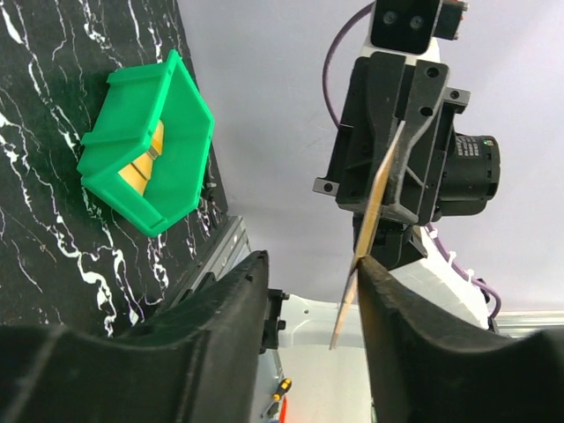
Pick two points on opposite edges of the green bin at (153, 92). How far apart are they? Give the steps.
True size ≈ 18.0 cm
Edges: (130, 222), (161, 62)
Size in pixels = sqrt((161 - 130)^2 + (222 - 62)^2) = 163 px
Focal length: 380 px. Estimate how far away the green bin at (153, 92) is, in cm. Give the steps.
Depth = focal length * true size / size in pixels = 380 * 18.0 / 163 = 42.0 cm
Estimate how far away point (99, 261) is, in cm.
40.3
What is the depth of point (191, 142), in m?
0.51
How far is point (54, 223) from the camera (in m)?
0.35
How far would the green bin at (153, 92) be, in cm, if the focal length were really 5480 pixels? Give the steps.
Depth = focal length * true size / size in pixels = 5480 * 18.0 / 163 = 605.2 cm
